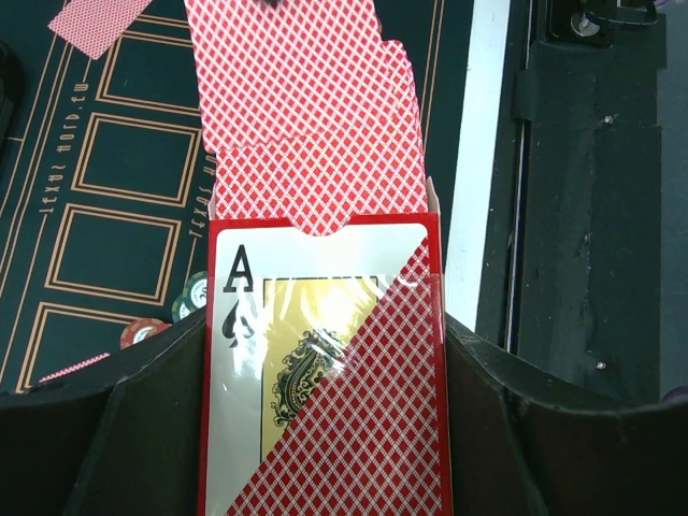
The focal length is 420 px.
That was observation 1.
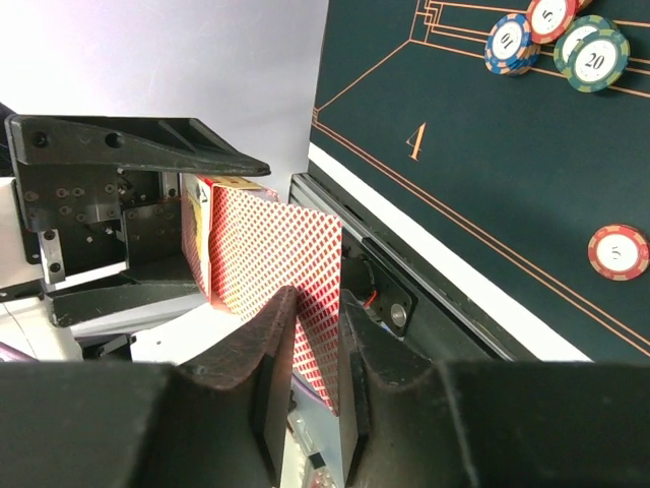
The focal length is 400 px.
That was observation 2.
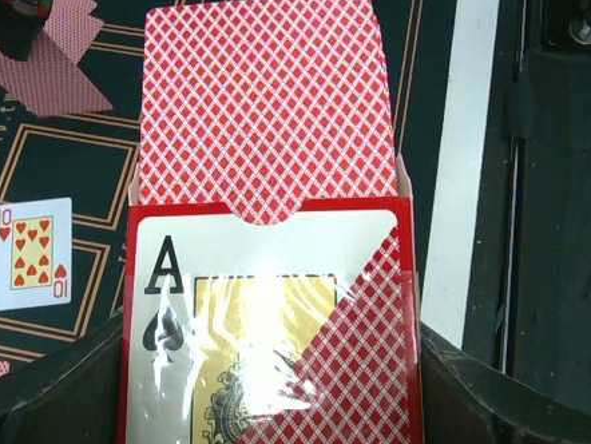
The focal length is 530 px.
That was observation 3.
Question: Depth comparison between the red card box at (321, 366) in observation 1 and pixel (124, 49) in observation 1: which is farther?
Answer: pixel (124, 49) in observation 1

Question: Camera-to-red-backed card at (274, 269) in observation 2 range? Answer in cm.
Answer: 15.8 cm

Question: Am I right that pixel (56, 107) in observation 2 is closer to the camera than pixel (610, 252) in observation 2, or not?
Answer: no

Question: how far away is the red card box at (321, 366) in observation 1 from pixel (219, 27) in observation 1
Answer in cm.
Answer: 11.2 cm

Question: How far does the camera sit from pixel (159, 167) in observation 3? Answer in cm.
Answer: 12.5 cm

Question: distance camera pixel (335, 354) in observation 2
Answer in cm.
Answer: 12.7 cm

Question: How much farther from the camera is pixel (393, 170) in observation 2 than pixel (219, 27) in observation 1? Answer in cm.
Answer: 37.8 cm

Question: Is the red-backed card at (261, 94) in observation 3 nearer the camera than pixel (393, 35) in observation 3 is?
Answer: yes

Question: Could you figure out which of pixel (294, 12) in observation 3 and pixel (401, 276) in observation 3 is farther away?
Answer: pixel (294, 12) in observation 3

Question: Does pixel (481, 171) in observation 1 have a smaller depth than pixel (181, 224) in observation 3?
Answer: no

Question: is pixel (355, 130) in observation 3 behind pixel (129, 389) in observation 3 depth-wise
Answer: yes

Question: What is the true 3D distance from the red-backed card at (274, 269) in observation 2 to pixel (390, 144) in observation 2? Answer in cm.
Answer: 39.4 cm

